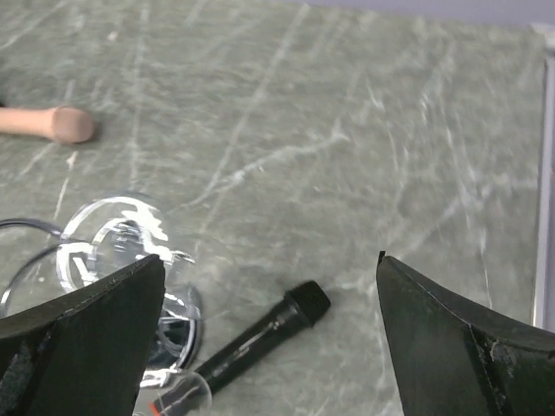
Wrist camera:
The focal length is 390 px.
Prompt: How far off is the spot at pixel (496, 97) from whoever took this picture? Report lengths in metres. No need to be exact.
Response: Approximately 0.50 metres.

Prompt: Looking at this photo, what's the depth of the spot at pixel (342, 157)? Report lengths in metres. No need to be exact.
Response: Approximately 0.50 metres.

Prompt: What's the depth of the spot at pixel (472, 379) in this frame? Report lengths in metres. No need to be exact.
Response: Approximately 0.07 metres.

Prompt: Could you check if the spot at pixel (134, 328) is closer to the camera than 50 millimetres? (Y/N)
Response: N.

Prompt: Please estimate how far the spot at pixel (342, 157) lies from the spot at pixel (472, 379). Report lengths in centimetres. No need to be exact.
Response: Approximately 44 centimetres.

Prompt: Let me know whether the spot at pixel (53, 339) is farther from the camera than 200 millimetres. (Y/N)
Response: N.

